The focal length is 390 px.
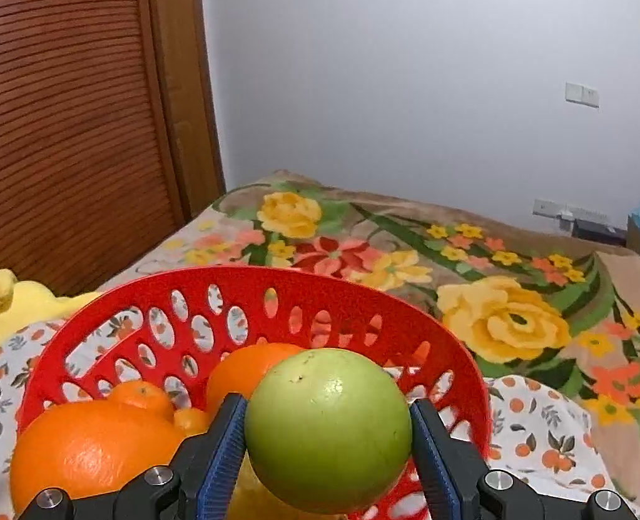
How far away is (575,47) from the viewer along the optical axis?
1.281 metres

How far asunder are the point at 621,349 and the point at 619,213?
136.1cm

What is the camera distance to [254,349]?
22.5 centimetres

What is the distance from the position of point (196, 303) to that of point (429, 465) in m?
0.222

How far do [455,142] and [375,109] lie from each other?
434 millimetres

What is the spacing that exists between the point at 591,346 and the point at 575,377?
4.49 inches

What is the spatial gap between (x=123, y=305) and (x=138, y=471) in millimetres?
165

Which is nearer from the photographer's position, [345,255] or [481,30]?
[345,255]

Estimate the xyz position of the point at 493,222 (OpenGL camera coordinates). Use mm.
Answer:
(556, 131, -1148)

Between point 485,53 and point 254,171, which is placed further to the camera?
point 254,171

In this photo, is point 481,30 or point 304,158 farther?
point 304,158

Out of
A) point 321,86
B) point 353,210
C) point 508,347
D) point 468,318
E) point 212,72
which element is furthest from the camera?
point 212,72

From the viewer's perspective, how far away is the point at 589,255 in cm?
95.0

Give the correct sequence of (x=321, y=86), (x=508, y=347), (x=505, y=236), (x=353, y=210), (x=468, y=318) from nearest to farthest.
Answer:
(x=508, y=347) → (x=468, y=318) → (x=505, y=236) → (x=353, y=210) → (x=321, y=86)

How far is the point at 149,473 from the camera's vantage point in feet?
0.232

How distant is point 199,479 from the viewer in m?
0.072

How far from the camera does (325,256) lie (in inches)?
40.47

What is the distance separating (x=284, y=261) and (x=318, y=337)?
0.751m

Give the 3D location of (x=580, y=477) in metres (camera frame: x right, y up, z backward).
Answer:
(0.318, -0.253, -0.330)

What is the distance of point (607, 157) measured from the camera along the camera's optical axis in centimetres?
145.0

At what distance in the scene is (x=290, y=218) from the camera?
3.860 feet

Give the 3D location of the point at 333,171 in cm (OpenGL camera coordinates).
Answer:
(7.6, 49.9, -213.6)

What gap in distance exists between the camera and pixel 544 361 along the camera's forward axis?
62.4cm
